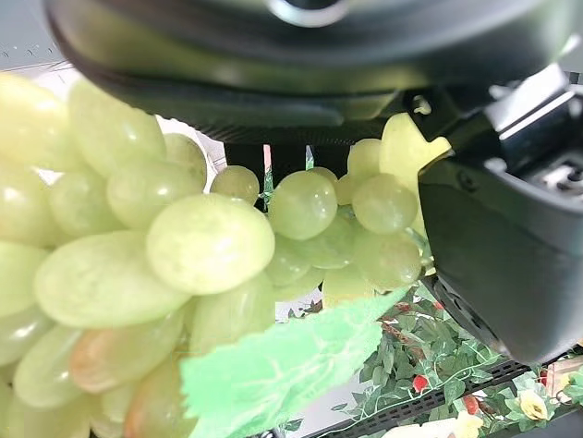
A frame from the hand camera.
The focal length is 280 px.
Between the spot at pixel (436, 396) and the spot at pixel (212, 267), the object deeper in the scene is the spot at pixel (436, 396).
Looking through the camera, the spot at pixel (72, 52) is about 5.2 cm away.
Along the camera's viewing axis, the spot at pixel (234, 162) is 11.3 cm out.
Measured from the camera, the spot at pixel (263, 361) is 6.7 cm away.
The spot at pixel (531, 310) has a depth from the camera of 5.7 cm.
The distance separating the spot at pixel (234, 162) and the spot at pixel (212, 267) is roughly 6.5 cm.
